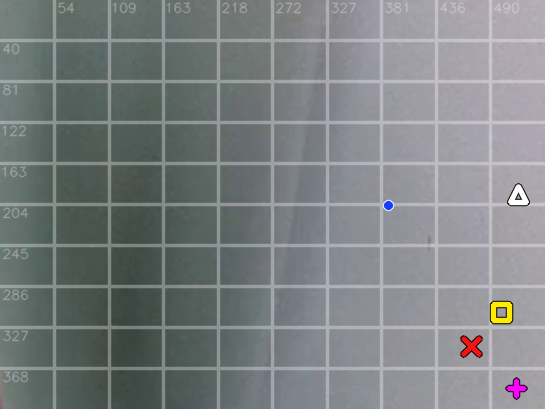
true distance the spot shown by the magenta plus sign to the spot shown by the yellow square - 3.7 centimetres
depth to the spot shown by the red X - 28.9 centimetres
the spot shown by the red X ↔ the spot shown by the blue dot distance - 6.9 centimetres
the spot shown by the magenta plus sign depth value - 29.0 centimetres
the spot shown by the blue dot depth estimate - 27.5 centimetres
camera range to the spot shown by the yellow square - 27.9 centimetres
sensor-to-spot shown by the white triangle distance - 26.0 centimetres
